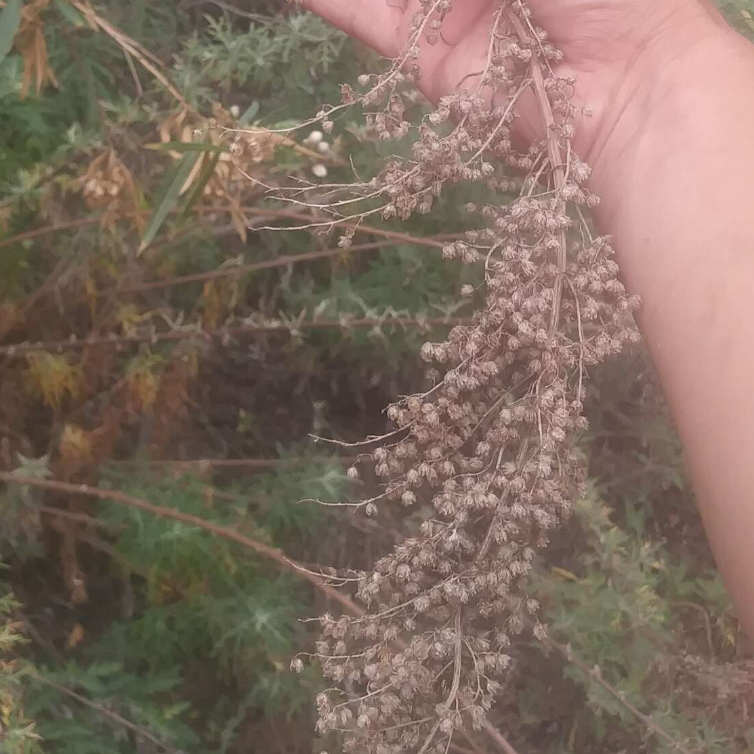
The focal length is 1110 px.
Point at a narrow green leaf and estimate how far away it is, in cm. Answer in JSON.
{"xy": [169, 196], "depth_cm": 49.1}
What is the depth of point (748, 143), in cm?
48.0
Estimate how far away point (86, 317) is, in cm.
62.6
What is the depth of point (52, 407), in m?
0.62
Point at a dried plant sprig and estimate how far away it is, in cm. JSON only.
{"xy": [469, 400], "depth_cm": 37.9}
